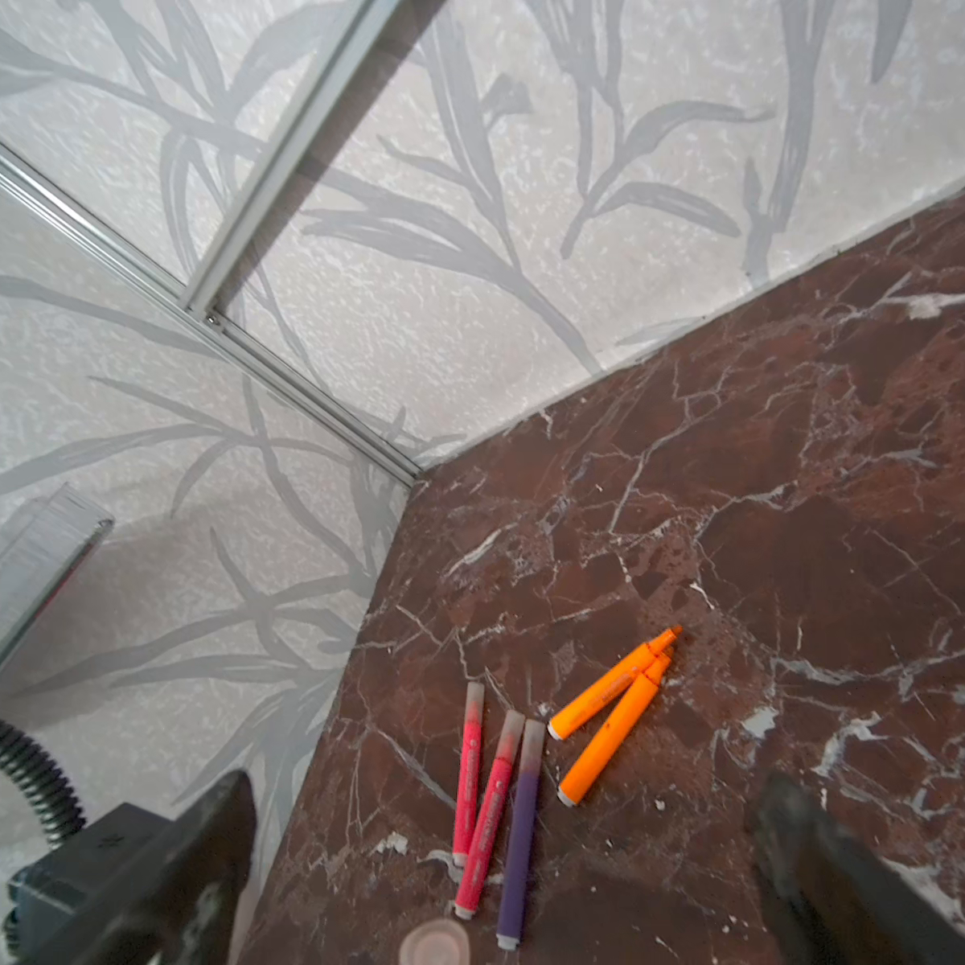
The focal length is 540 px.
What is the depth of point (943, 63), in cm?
39.1
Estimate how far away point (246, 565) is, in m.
0.733
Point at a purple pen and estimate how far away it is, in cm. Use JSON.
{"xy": [519, 849], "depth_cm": 37.5}
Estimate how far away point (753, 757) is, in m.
0.310
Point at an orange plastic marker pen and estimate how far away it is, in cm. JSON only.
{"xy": [615, 681], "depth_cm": 38.9}
